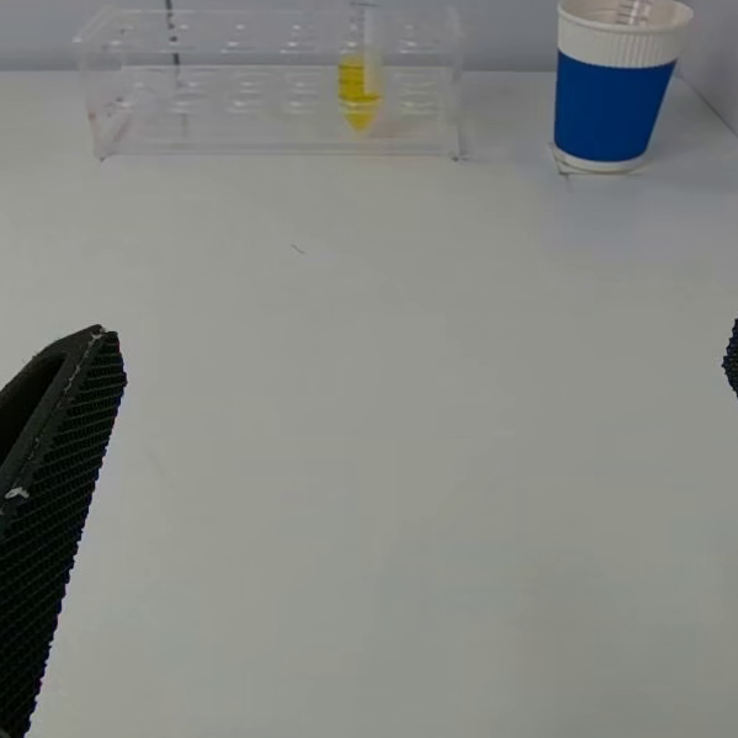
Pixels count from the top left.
Operator: How wide is the blue-banded paper cup at (617,57), for grasping purposes, in centimeters? Roughly is fine.
Robot: My estimate is 6 centimetres.
Operator: Estimate the actual length of the blue-banded paper cup at (617,57). Use centimeters. Roughly is fine.
Robot: 9 centimetres or so.
